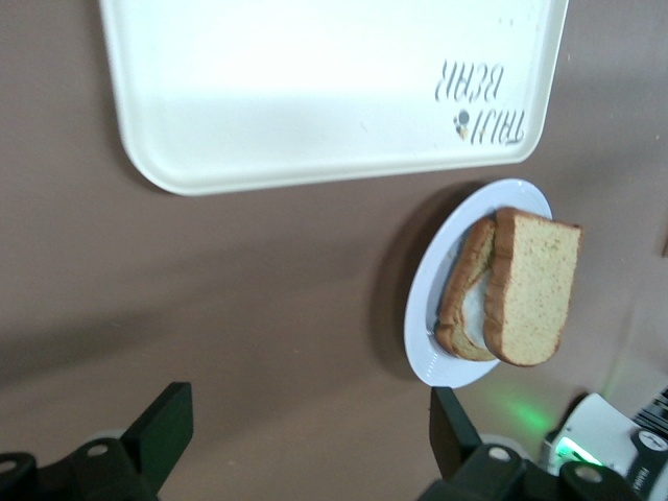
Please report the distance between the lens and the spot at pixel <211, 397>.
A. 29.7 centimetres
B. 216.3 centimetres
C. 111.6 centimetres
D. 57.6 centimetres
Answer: A
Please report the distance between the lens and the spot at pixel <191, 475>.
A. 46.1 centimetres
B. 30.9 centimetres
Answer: B
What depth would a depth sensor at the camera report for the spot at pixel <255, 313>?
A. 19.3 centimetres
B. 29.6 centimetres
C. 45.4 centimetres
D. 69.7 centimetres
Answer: B
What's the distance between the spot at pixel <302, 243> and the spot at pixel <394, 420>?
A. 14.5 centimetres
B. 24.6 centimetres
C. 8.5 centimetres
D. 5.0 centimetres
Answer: B
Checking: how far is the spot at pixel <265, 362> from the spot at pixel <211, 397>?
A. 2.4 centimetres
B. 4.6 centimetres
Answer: B
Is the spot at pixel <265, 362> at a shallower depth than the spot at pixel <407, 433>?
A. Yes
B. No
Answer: A
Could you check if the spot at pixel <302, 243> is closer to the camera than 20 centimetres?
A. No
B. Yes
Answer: A
